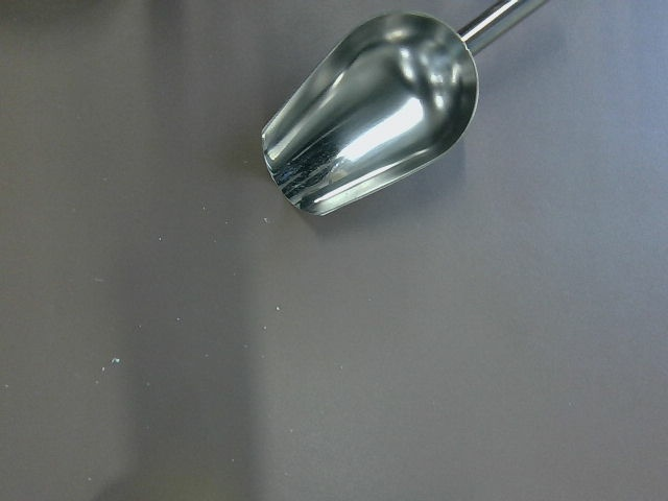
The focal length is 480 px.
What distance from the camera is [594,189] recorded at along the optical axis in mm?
346

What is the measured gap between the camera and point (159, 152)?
1.119ft

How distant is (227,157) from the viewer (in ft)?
1.12

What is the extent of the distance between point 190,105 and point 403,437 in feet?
0.92

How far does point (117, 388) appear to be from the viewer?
342 millimetres

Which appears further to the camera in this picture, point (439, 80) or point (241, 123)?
point (241, 123)

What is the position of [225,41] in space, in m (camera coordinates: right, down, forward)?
(-0.077, -0.147, 0.342)

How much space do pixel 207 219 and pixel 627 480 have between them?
0.36 m

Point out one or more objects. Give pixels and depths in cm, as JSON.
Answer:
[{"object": "metal scoop", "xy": [370, 111], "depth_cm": 31.9}]

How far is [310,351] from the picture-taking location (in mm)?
344

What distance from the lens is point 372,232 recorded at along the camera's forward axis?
344 millimetres

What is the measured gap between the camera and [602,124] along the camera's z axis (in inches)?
13.61

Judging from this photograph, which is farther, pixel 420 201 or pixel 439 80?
pixel 420 201

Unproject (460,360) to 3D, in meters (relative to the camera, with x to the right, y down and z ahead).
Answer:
(0.090, 0.080, 0.345)

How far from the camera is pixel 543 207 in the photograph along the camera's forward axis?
0.35m

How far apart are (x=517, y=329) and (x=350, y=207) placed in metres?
0.15

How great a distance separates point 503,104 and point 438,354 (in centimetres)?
18.4
